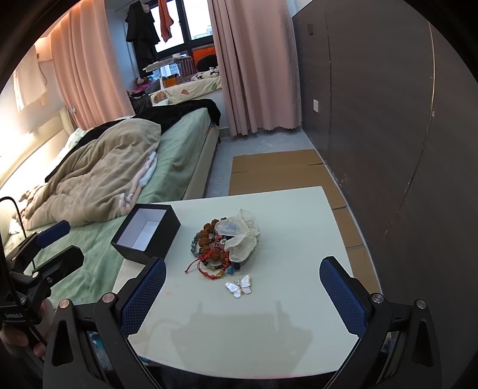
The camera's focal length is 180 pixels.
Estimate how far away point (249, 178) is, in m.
1.20
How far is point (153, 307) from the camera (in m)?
0.25
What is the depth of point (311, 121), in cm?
132.9
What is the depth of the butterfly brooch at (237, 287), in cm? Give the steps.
Actual span ~ 3.3 cm
Opposite edges: (229, 291), (250, 283)
Span in the image = sqrt((250 - 229)**2 + (291 - 283)**2) = 22 px
Depth = focal length * actual span / span in the image = 180 * 3.3 / 22 = 27.0 cm
